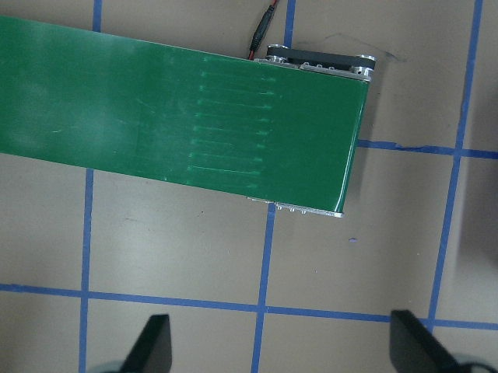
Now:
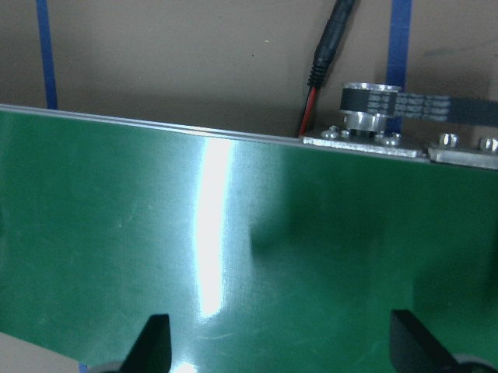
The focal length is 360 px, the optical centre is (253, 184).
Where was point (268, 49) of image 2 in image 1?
[231, 31]
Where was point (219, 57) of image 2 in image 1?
[206, 32]
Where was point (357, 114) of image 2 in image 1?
[273, 56]
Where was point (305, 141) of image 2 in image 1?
[257, 60]
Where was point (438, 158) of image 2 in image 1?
[303, 67]
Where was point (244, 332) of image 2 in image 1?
[225, 146]
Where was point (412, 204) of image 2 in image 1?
[294, 84]
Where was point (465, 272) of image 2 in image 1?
[312, 110]
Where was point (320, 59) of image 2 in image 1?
[256, 38]
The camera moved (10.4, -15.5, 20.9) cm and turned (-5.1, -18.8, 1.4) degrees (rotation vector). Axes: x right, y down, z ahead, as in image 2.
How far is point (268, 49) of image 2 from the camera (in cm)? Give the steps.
Same point in image 1: (231, 31)
Lens distortion: small
With the camera's turn undone = (231, 31) rotated by (5.1, 18.8, -1.4) degrees = (349, -16)
Parallax in x = 349 - 268 = 81 px
Pixels from centre = 349 - 253 = 96 px
Depth = (focal length × move right - pixels from centre × move ahead) / parallax = (360 × 10.4 - 96 × 20.9) / 81 = (3744 - 2006.4) / 81 = 1737.6 / 81 = 21.5 cm
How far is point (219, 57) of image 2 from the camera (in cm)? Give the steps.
Same point in image 1: (206, 32)
Lens distortion: small
With the camera's turn undone = (206, 32) rotated by (5.1, 18.8, -1.4) degrees = (322, -9)
Parallax in x = 322 - 219 = 103 px
Pixels from centre = 322 - 253 = 69 px
Depth = (focal length × move right - pixels from centre × move ahead) / parallax = (360 × 10.4 - 69 × 20.9) / 103 = (3744 - 1442.1) / 103 = 2301.9 / 103 = 22.3 cm
